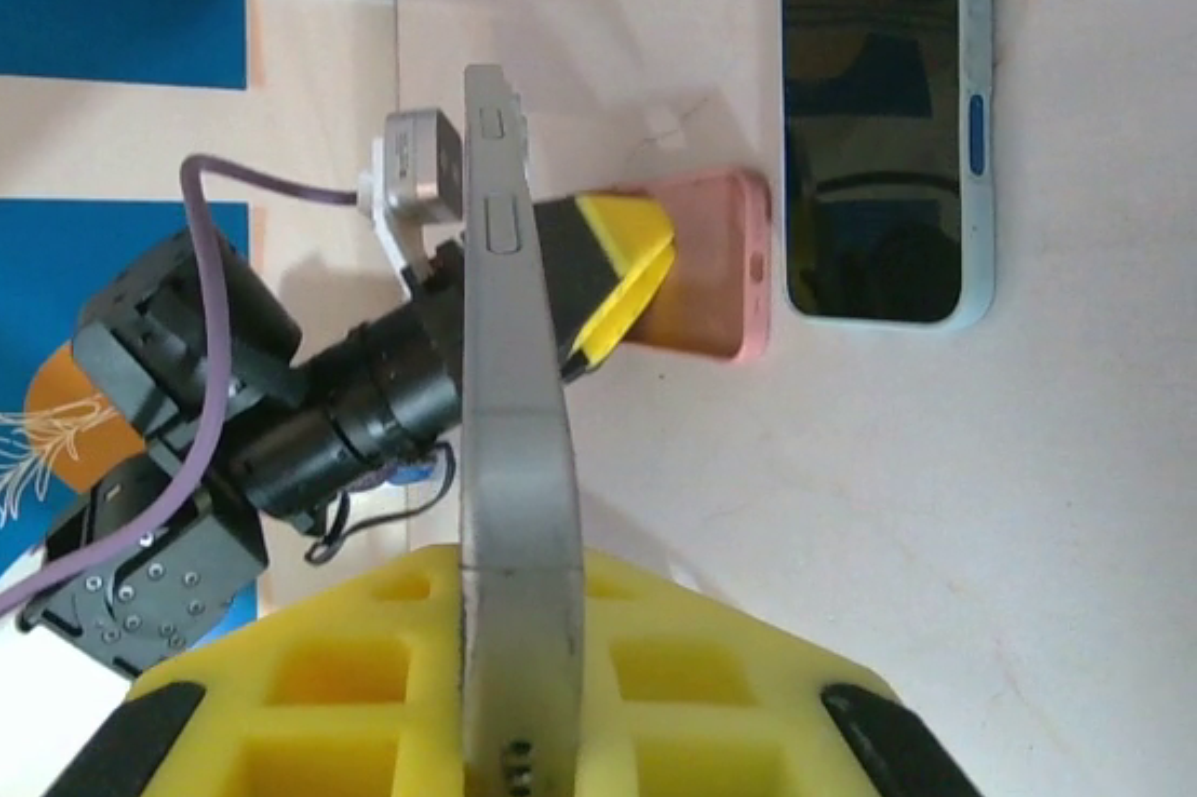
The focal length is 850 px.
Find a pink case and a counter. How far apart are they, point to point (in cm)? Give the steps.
Pink case: at (714, 271), depth: about 33.3 cm
Counter: at (1025, 525), depth: about 21.7 cm
Gap in the image plane: about 8.5 cm
Depth gap = 33.3 - 21.7 = 11.6 cm
Distance = sqrt(gap in the image plane^2 + depth gap^2) = sqrt(8.5^2 + 11.6^2) = 14.4 cm
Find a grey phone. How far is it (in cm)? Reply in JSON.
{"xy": [515, 372], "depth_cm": 7.2}
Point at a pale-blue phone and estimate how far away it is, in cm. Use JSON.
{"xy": [886, 61], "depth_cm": 24.5}
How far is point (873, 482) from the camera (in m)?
0.265
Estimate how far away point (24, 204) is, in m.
0.729
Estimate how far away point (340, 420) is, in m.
0.338
